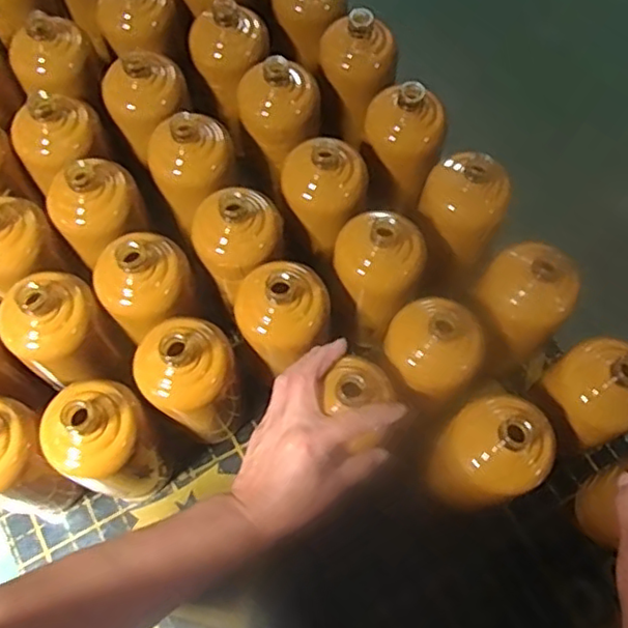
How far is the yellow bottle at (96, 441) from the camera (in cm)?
58.2
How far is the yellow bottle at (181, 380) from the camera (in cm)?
59.7
